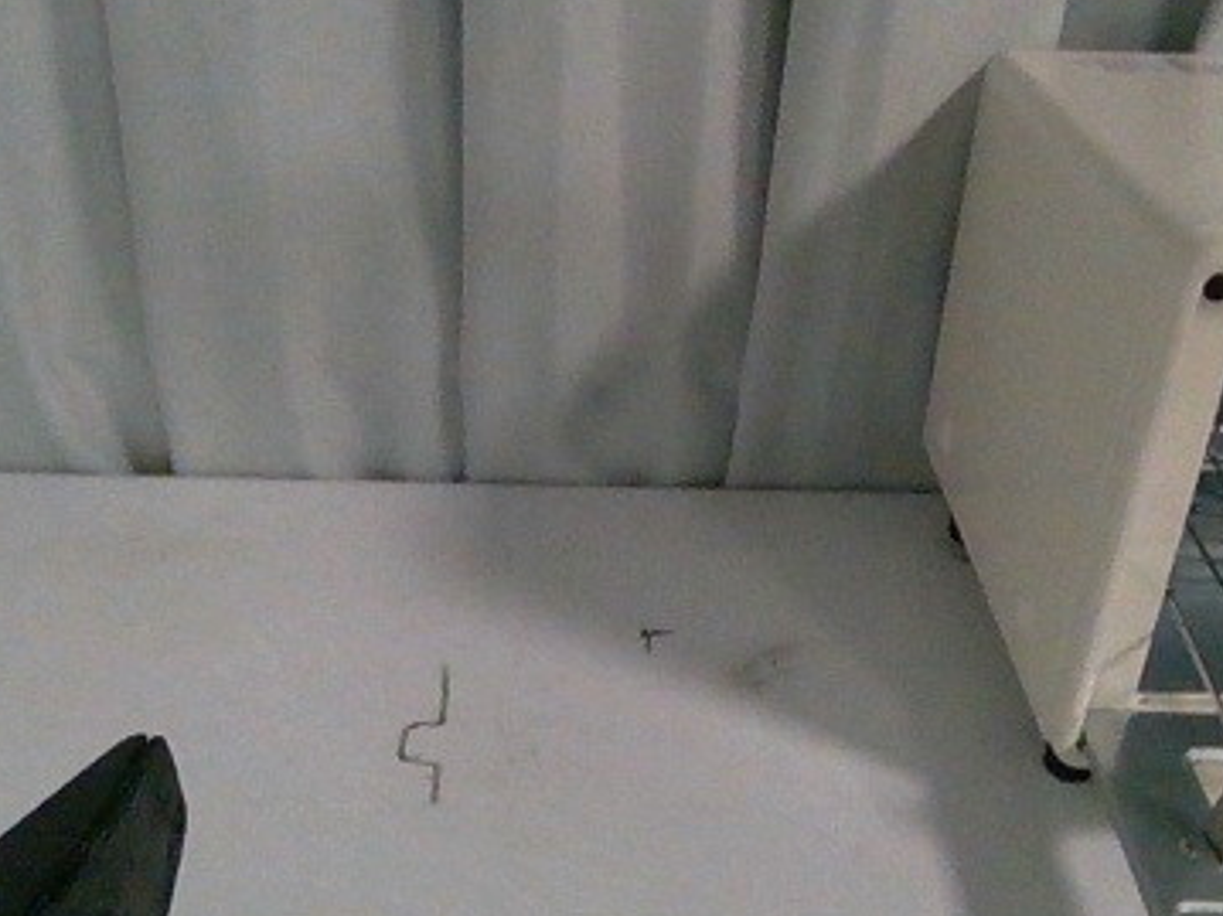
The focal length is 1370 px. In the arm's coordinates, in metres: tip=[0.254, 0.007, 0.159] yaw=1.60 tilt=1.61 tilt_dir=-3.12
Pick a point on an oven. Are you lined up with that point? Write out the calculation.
Oven: at (1091, 376)
Going straight down, the gripper lands: below the picture
Error right in the picture ≈ 0.151 m
Error up in the picture ≈ 0.292 m
Picture right, in the arm's axes = (cos(yaw), sin(yaw)) = (cos(1.60), sin(1.60)) = (-0.029, 1.000)
Picture up, in the arm's axes = (-sin(yaw), cos(yaw)) = (-1.000, -0.029)
Move = error right × picture right + error up × picture up = 0.151 × (-0.029, 1.000) + 0.292 × (-1.000, -0.029) = (-0.296, 0.143) m
Target = tip + move = (0.254, 0.007) + (-0.296, 0.143) = (-0.042, 0.150) m
Length of the move = √((-0.296)² + 0.143²) = 0.329 m
Lined up (within 0.02 m)? 0.329 ≥ 0.02, so no
